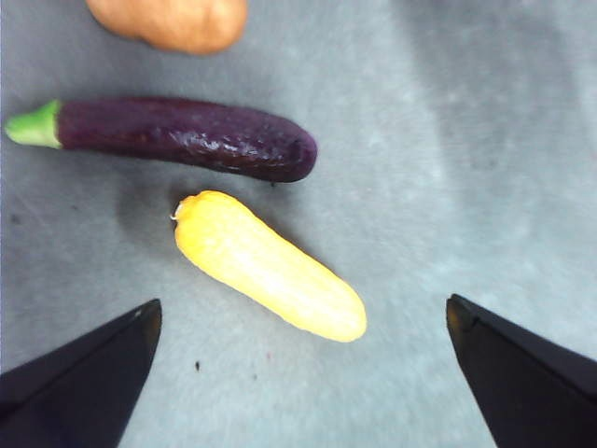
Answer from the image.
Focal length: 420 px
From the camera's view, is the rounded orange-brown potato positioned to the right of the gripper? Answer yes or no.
no

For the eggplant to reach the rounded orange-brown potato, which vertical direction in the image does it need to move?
up

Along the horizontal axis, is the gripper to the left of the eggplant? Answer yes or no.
no

